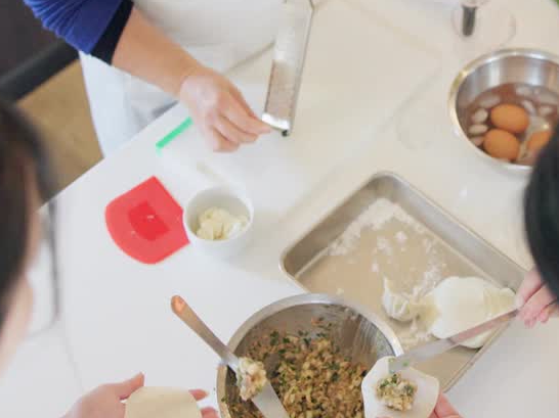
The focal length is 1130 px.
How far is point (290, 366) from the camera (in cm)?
123.3
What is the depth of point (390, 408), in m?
1.14
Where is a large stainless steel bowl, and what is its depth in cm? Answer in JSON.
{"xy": [297, 320], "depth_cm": 124.9}
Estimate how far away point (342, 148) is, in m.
1.44
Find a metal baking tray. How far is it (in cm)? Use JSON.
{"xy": [398, 262], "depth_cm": 138.5}
